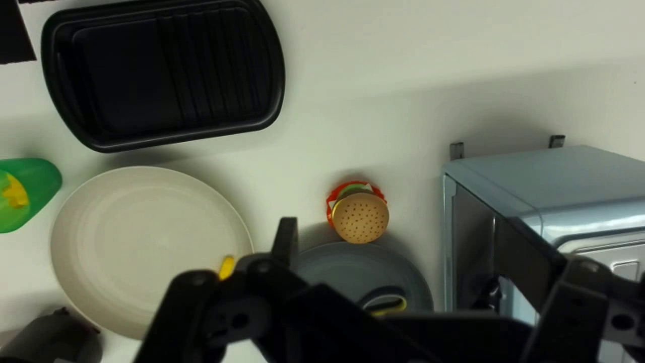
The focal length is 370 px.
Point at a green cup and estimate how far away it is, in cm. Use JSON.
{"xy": [46, 184], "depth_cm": 42.9}
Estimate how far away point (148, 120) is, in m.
0.441
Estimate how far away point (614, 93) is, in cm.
47.5
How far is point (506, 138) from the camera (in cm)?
48.4
